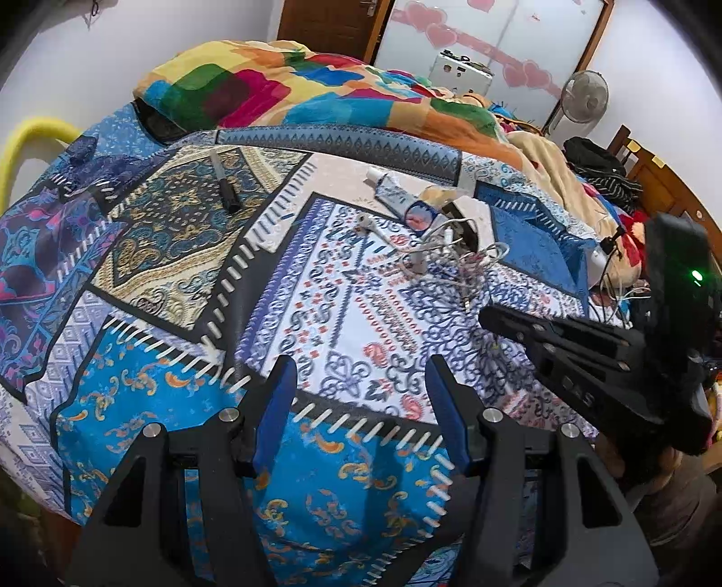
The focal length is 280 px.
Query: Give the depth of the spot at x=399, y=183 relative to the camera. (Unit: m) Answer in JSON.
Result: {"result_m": 0.281}
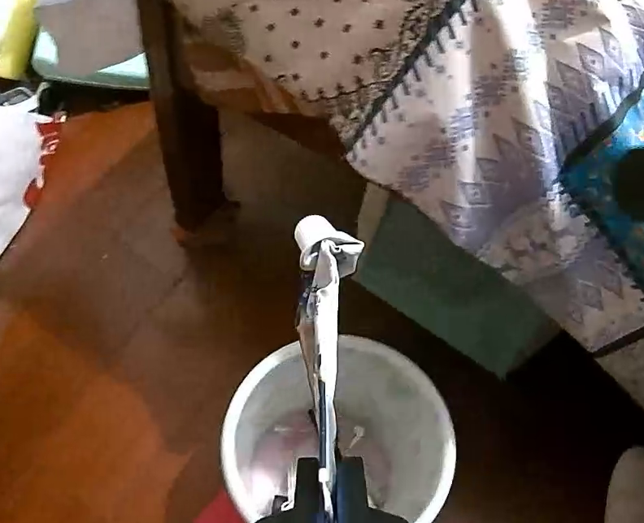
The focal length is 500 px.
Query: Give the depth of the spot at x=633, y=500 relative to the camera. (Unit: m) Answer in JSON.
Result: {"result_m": 0.485}
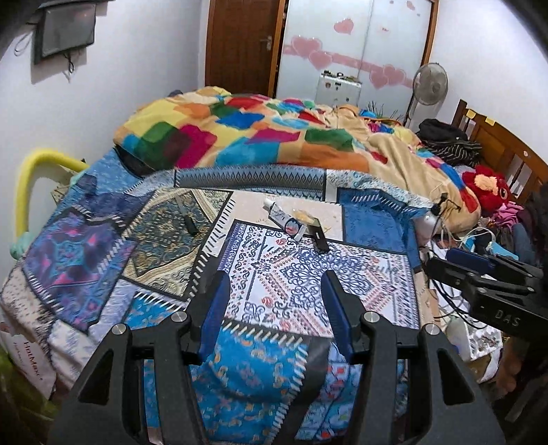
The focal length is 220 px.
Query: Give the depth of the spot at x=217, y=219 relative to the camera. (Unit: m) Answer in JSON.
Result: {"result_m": 0.362}
